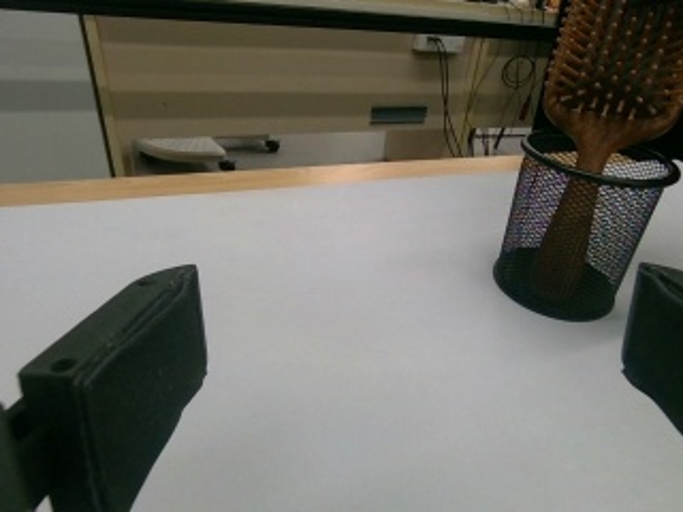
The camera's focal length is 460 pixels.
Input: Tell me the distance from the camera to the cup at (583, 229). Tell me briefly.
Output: 25.9 cm.
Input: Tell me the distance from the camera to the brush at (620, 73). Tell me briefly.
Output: 27.1 cm.
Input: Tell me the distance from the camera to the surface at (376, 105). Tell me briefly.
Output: 153.0 cm.
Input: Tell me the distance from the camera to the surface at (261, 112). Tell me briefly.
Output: 142.2 cm.
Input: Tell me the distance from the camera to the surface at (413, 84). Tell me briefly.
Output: 151.8 cm.
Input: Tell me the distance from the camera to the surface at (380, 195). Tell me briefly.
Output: 43.1 cm.
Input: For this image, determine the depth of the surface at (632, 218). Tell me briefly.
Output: I'd say 25.3 cm.
